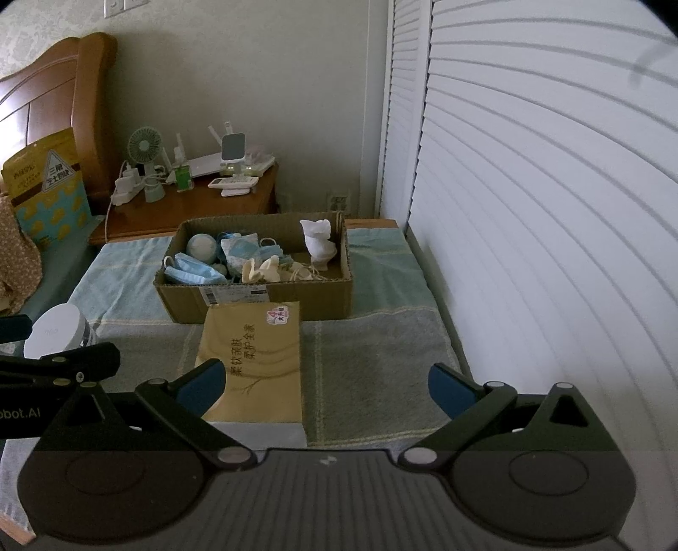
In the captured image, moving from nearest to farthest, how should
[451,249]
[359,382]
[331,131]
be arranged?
[359,382] → [451,249] → [331,131]

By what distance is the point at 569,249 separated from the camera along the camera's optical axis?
0.167m

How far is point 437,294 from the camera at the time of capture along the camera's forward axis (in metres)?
0.429

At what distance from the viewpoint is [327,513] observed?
0.133 feet

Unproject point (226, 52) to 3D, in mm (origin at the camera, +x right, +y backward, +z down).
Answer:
(-304, -708, -712)

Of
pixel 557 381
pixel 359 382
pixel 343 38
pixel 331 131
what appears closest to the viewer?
pixel 557 381

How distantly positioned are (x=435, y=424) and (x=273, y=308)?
0.630 feet

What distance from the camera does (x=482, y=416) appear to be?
0.070 metres

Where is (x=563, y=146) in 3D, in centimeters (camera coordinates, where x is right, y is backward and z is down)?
(16.3, -15.6, -10.0)

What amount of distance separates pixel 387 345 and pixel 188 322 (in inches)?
9.48

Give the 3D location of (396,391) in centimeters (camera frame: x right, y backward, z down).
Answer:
(6.7, -29.5, 9.9)

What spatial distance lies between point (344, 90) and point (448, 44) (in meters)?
0.607

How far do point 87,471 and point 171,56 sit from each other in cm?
108.6

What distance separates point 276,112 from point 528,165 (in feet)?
2.804

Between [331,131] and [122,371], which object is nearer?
[122,371]

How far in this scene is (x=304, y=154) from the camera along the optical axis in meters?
0.956

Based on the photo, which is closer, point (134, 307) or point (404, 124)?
point (134, 307)

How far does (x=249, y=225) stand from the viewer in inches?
16.62

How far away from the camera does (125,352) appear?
1.077ft

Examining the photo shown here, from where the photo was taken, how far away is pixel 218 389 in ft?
0.398

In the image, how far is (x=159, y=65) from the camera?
69.3 centimetres

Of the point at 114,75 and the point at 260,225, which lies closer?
the point at 260,225

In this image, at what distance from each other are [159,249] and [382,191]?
2.295ft
